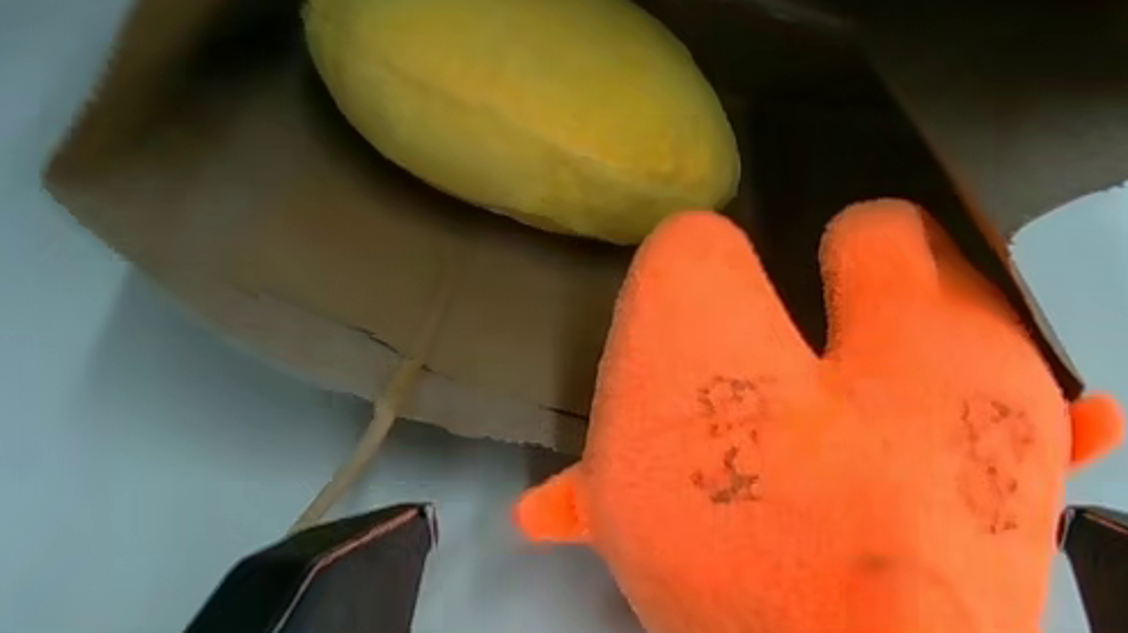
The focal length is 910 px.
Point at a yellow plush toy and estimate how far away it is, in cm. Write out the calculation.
Pixel: (519, 81)
Opposite edges: (306, 2), (738, 168)
Apparent span = √((738 − 306)² + (168 − 2)²) = 463 px
Physical span ≈ 9.6 cm
Depth = focal length × physical span ÷ apparent span = 910 × 9.6 ÷ 463 = 18.9 cm
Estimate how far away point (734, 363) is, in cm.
14.7
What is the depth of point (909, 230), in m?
0.17
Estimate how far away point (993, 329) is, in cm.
15.6
